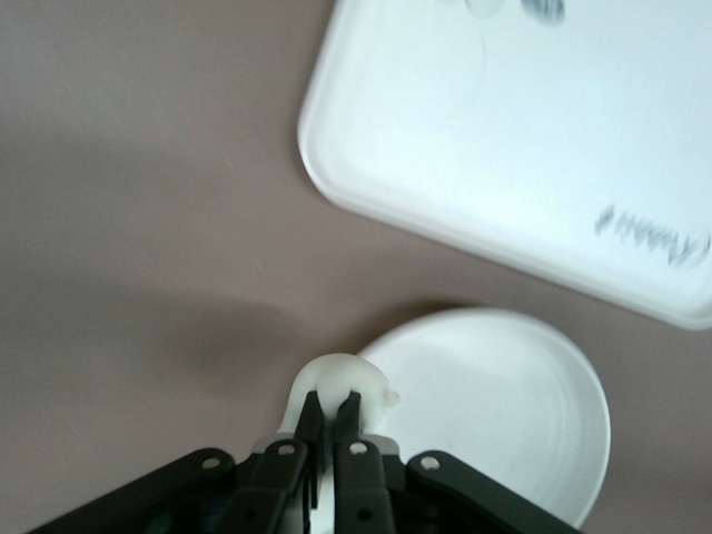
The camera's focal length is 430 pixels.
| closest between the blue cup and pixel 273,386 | Not in the image. |
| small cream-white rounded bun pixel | 336,384 |
